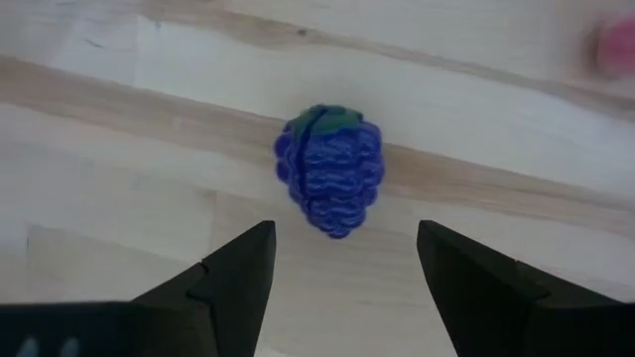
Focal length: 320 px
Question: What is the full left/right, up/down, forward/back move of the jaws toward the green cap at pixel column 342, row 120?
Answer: Estimate: 0cm to the left, 3cm up and 4cm forward.

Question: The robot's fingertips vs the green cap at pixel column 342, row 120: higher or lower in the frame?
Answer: In the frame, the robot's fingertips appear lower than the green cap at pixel column 342, row 120.

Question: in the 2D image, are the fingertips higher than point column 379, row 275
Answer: Yes.

